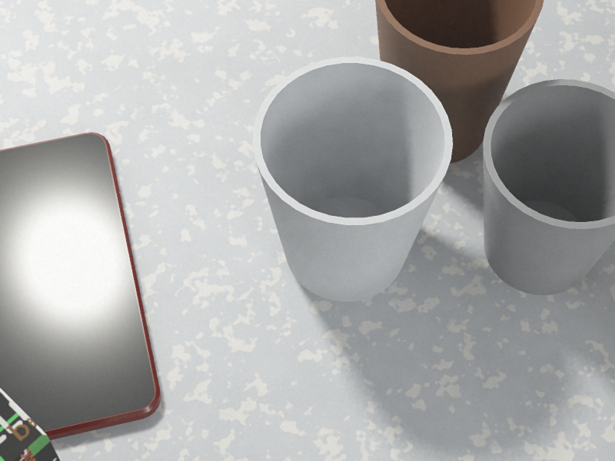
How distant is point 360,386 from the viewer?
529mm

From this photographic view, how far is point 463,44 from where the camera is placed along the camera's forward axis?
0.577m

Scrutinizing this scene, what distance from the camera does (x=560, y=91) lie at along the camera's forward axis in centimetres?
51.0

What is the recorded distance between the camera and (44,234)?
554 mm

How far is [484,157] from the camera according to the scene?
0.491 metres

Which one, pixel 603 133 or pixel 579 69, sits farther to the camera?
pixel 579 69

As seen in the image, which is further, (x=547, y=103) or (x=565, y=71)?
(x=565, y=71)

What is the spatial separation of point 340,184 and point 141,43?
13.1cm

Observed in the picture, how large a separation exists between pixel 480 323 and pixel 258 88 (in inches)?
6.20

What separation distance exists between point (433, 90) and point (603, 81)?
4.92 inches

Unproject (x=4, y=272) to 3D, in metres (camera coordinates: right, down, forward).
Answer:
(-0.131, 0.018, 0.545)

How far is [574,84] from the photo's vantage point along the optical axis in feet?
1.667

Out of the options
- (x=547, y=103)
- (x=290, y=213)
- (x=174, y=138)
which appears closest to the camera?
(x=290, y=213)

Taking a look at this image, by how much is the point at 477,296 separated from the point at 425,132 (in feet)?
0.284

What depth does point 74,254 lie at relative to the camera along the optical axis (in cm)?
54.9

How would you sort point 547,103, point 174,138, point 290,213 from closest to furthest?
1. point 290,213
2. point 547,103
3. point 174,138

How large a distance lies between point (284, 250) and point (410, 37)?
0.361 ft

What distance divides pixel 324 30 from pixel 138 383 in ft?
0.673

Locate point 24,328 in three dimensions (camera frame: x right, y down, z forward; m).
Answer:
(-0.120, 0.042, 0.532)

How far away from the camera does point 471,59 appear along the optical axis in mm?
495

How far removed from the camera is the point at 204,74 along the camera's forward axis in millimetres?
606

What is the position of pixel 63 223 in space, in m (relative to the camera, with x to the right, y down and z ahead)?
(-0.108, -0.003, 0.557)
